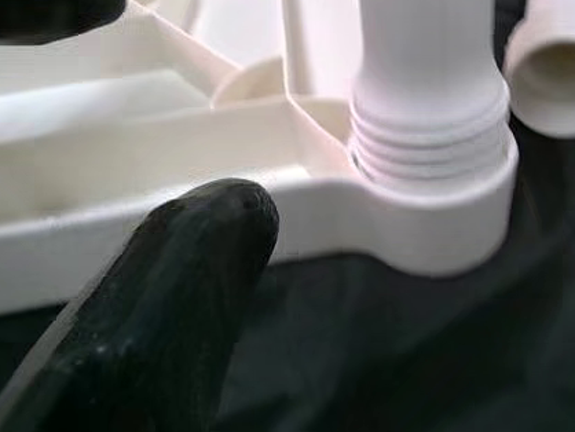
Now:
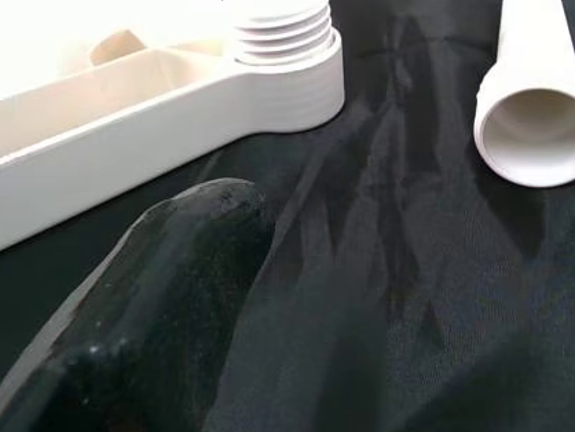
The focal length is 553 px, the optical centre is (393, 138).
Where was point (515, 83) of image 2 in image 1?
[544, 37]
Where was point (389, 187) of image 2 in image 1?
hidden
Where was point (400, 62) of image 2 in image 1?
hidden
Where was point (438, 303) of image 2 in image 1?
hidden
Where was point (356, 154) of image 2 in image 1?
hidden
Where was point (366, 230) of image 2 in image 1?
hidden
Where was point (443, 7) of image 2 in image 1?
out of view
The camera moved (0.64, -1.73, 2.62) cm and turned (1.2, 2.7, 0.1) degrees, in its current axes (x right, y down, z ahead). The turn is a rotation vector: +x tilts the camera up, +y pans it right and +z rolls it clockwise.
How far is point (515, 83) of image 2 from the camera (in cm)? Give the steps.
Same point in image 1: (544, 37)
Lens distortion: small
With the camera's turn undone = (544, 37) rotated by (-1.2, -2.7, -0.1) degrees = (516, 50)
Shift in y = 50 − 83 = -33 px
Pixels from centre = 50 − 138 = -88 px
Depth = (focal length × move down − pixels from centre × move ahead) / shift = (553 × (-1.73) − (-88) × 2.62) / (-33) = (-956.69 − (-230.56)) / (-33) = -726.13 / (-33) = 22.0 cm
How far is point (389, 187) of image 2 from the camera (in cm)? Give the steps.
Same point in image 1: hidden, so can't triangulate
Estimated depth ≈ 23.6 cm
